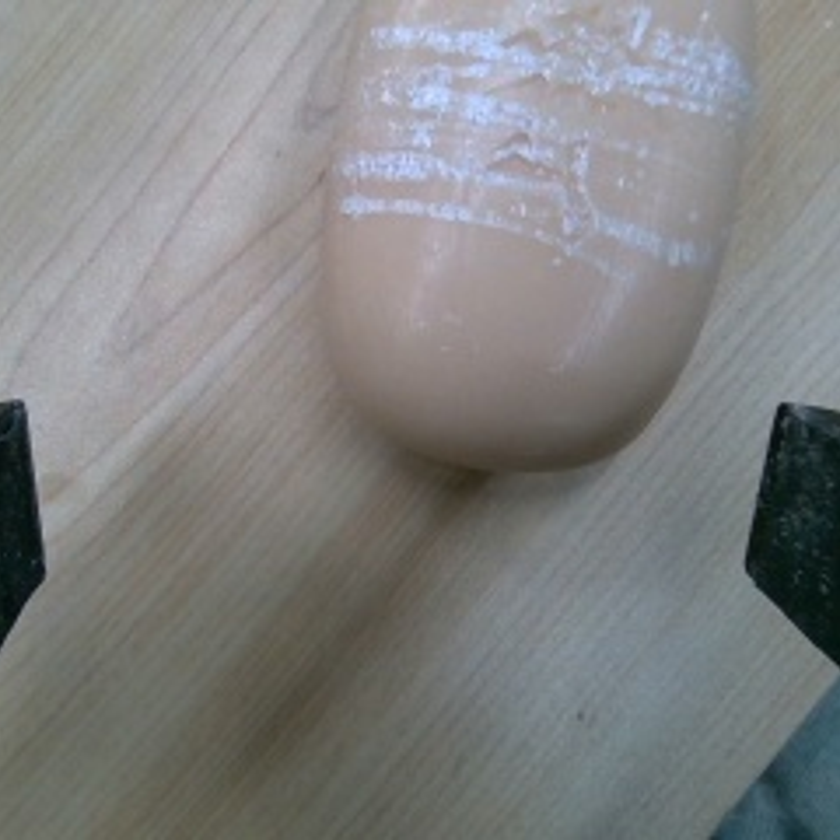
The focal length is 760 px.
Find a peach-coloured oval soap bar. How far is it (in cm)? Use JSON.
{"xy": [540, 162], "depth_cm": 9.9}
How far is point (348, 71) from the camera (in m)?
0.107
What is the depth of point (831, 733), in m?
0.129
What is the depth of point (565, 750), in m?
0.130
